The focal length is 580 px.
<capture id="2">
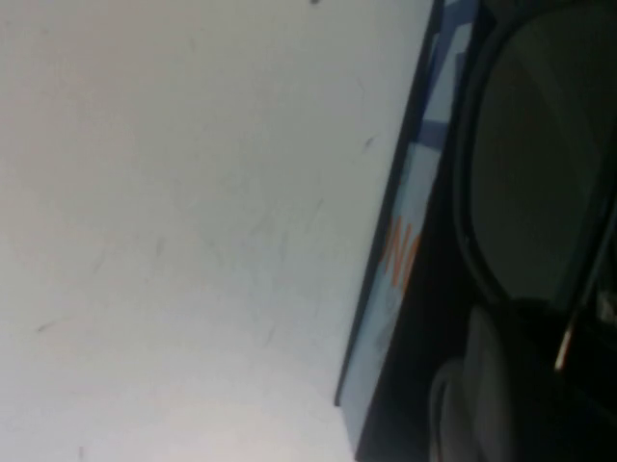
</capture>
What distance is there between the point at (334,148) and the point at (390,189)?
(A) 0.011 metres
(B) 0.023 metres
B
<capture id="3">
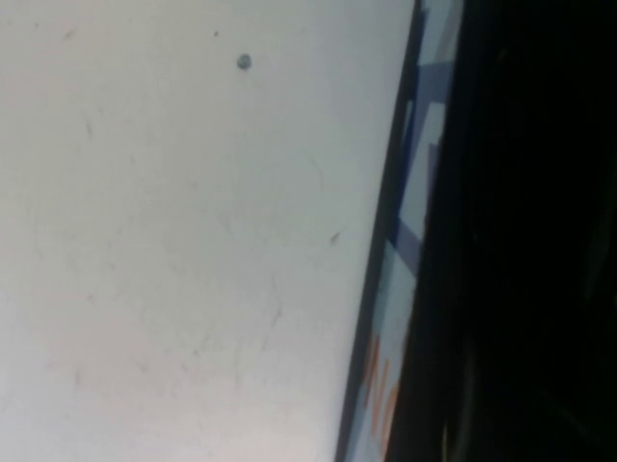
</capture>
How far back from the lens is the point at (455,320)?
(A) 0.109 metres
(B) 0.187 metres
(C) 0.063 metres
A
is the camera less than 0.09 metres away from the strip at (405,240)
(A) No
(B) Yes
A
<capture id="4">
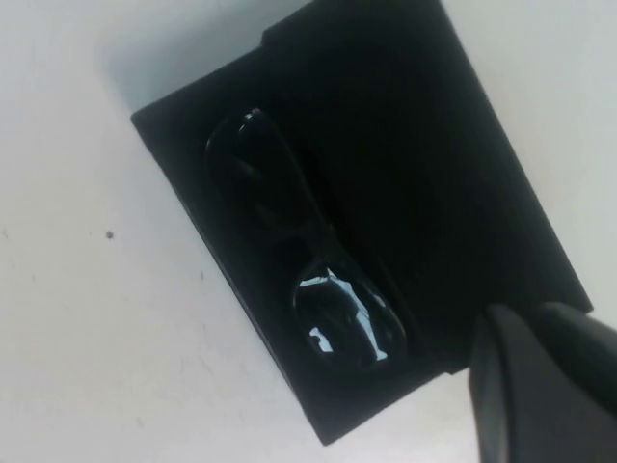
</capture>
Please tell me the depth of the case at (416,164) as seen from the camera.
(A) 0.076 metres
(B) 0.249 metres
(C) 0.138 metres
B
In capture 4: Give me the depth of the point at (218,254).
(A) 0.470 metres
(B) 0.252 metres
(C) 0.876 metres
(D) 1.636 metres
B
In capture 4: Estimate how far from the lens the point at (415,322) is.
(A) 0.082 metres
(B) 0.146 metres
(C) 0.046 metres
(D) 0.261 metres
D
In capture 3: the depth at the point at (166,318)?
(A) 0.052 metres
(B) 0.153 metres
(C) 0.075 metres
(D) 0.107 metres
B
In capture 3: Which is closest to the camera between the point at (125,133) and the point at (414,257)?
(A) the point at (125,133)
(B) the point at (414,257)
B
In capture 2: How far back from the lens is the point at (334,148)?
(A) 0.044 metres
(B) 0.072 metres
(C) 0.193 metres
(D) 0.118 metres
C
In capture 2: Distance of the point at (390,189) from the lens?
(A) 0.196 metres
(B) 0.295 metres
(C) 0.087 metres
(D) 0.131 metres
A
